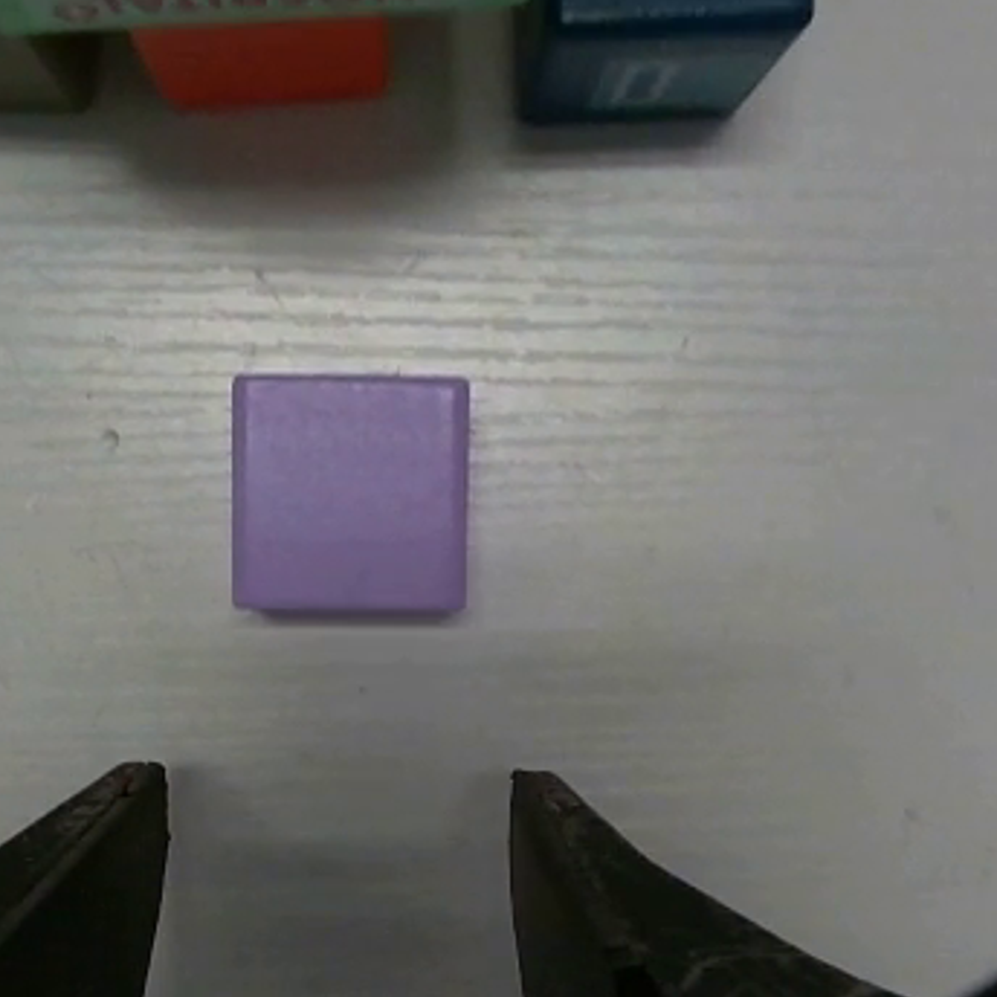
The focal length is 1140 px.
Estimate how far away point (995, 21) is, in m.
0.149
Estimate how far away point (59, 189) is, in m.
0.154
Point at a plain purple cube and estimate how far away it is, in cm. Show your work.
Position in the image: (352, 465)
Opposite edges: (350, 378), (350, 612)
Size in the image = 612 - 378 = 234 px
Real size ≈ 2.9 cm
Depth = focal length * real size / size in the image = 1140 * 2.9 / 234 = 14.1 cm
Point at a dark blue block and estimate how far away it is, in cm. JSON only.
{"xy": [621, 39], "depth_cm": 12.6}
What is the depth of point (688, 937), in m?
0.089
